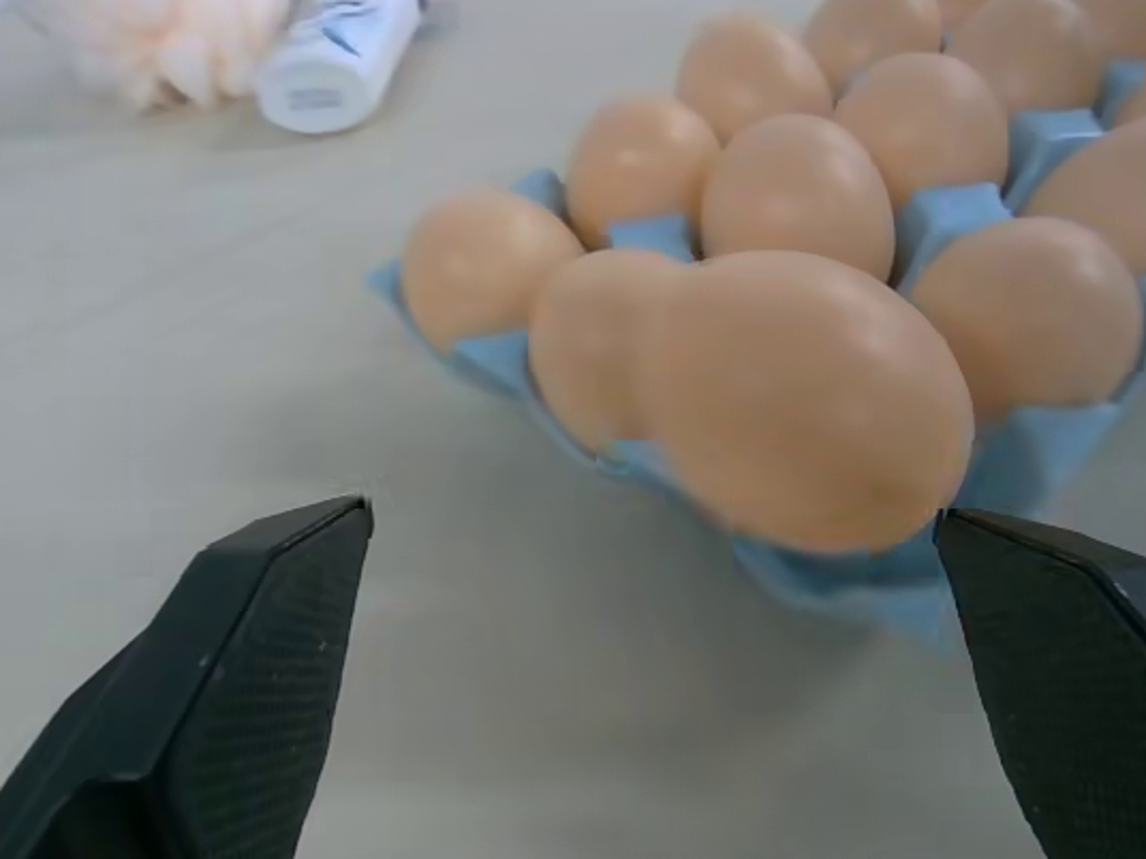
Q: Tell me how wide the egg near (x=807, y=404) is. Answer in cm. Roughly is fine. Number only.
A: 5
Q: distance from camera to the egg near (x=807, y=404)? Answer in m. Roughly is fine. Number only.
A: 0.11
